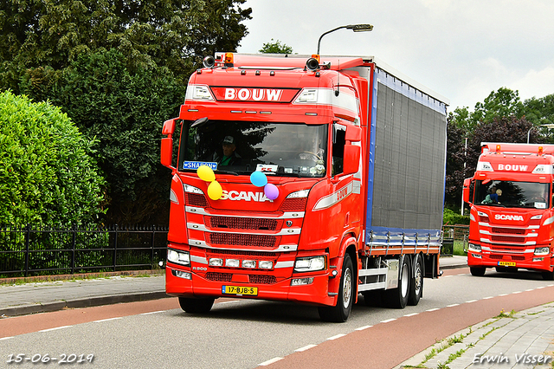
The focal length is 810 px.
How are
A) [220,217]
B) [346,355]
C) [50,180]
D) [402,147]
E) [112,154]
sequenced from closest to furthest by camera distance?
[346,355] < [220,217] < [402,147] < [50,180] < [112,154]

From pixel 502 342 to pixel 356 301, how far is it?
3082 millimetres

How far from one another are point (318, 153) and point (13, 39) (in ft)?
84.8

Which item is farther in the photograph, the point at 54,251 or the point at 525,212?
the point at 525,212

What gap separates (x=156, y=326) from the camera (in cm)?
1120

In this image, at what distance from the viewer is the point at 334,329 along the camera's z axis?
11.8 meters

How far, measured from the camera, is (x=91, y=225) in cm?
1989

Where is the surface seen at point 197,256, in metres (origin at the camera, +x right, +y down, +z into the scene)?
(-1.16, 1.06, 11.84)

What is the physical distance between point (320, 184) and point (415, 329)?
2.87 meters

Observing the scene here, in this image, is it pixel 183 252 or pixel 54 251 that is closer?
pixel 183 252

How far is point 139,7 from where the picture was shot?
35281 mm

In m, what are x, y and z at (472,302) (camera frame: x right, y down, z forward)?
(4.39, 2.66, 18.12)

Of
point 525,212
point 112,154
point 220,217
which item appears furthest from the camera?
point 525,212

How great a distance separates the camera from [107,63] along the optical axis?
2303cm

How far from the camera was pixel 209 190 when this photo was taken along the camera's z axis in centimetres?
1153

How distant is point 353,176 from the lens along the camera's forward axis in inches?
504

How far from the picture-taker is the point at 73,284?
16.5m

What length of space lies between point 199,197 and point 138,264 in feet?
31.3

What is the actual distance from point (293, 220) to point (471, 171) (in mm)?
64242

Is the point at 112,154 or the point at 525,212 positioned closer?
the point at 112,154

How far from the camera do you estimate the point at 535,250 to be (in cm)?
2722

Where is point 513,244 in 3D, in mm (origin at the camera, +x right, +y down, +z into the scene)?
(8030, 2041, 27359)

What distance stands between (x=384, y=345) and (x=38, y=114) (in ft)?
36.6
